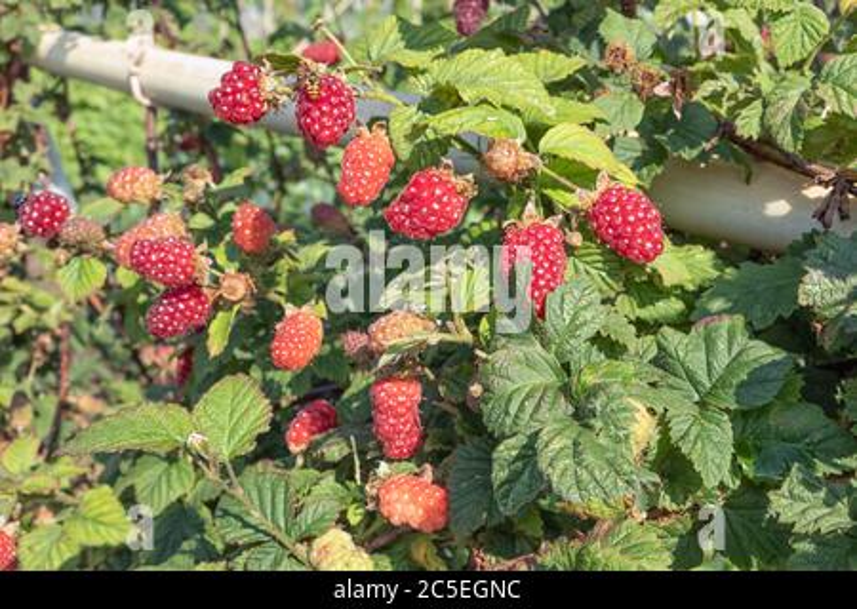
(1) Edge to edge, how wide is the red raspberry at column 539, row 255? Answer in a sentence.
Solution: The span of the red raspberry at column 539, row 255 from edge to edge is 1.9 centimetres.
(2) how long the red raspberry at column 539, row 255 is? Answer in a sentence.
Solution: The maximum extent of the red raspberry at column 539, row 255 is roughly 3.1 centimetres.
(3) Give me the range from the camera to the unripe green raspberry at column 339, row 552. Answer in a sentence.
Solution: The depth of the unripe green raspberry at column 339, row 552 is 50.1 centimetres.
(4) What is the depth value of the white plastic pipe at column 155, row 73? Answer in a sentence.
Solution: The range from the camera to the white plastic pipe at column 155, row 73 is 73.6 centimetres.
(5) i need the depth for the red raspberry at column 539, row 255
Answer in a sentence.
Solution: The distance between the camera and the red raspberry at column 539, row 255 comes out to 48.9 centimetres.
